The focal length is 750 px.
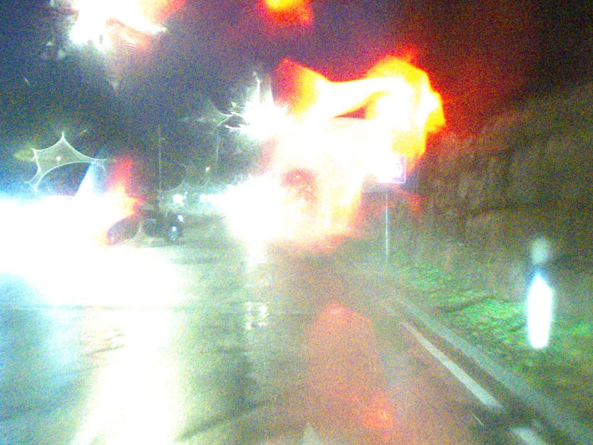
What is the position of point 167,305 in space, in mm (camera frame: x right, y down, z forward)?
(-1822, 1116, 10581)

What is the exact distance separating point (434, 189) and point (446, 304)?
629 centimetres

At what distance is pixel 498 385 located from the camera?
651 cm

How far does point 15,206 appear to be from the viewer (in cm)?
2499

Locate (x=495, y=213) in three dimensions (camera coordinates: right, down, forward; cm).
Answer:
(283, -12, 1072)

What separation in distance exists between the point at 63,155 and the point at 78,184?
41.7 inches

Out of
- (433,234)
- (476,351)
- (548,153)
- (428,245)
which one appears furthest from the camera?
(433,234)

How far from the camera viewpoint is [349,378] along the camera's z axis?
6.57m

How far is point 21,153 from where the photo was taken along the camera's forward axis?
25029mm

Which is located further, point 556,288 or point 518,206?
point 518,206

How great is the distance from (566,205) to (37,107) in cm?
2074

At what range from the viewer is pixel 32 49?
2469 centimetres

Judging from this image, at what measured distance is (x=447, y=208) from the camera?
13.3 meters

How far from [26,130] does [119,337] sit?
61.4ft

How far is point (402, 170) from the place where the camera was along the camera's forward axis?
16332mm

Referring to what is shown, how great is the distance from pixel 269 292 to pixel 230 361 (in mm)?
5017

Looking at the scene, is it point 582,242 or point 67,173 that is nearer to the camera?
point 582,242

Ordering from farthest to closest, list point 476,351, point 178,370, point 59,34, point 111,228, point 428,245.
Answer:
1. point 59,34
2. point 111,228
3. point 428,245
4. point 476,351
5. point 178,370

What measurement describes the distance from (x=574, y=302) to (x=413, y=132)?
898 centimetres

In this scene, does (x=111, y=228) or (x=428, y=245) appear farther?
(x=111, y=228)

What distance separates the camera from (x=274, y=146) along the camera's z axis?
253ft

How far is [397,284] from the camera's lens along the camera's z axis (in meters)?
12.8

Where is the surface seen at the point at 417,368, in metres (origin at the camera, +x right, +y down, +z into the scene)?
(2.63, 3.02, 16.41)
